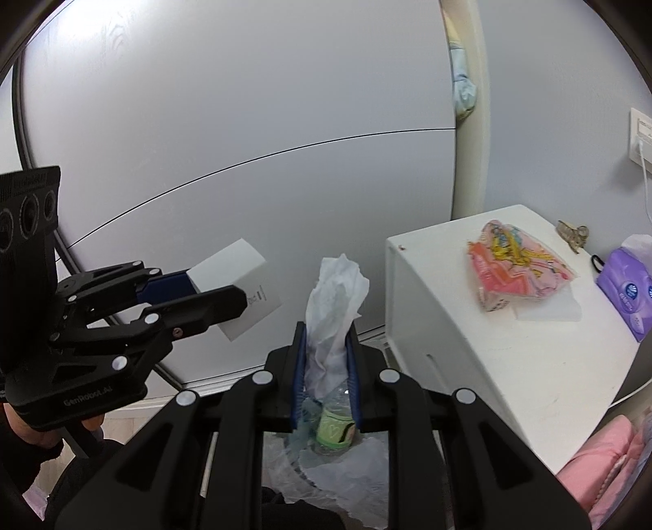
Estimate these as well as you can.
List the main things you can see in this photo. There are black gripper arms, a white cabinet, a pink printed packet, a purple pack, a small white box, and a clear bottle with white plastic around it.
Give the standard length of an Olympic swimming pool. An Olympic swimming pool is 50 metres long.
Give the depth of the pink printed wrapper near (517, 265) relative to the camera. 220 mm
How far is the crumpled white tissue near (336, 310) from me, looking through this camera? 111 mm
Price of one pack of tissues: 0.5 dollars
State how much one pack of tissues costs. One pack of tissues costs 0.5 dollars.
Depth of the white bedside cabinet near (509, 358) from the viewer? 183 mm
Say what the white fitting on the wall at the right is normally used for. Supplying or switching electricity
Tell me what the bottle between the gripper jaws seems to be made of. Clear plastic
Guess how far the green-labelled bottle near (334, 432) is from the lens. 365 mm
